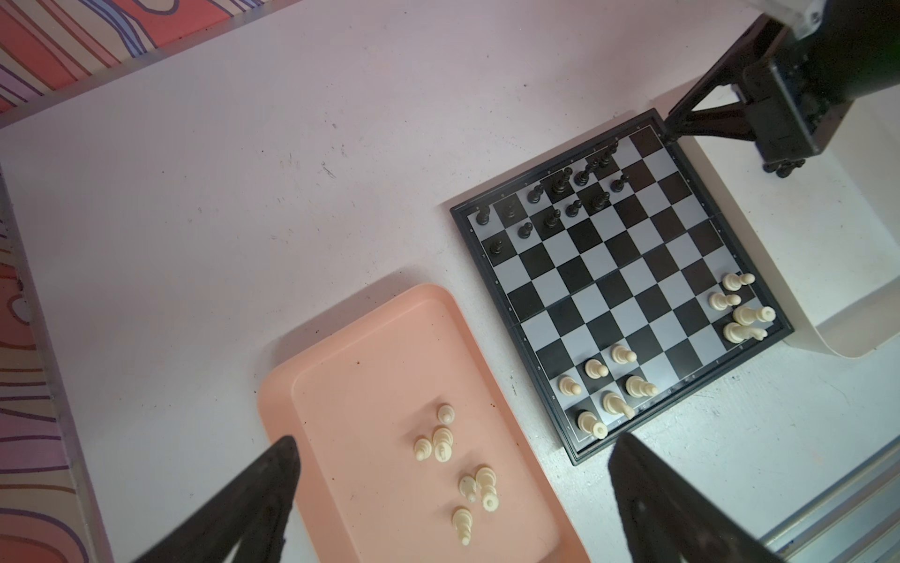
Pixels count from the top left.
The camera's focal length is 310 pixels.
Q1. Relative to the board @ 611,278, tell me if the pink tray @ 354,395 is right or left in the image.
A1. left

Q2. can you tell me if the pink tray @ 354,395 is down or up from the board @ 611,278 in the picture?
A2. down

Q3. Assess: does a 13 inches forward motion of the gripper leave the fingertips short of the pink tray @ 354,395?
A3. nope

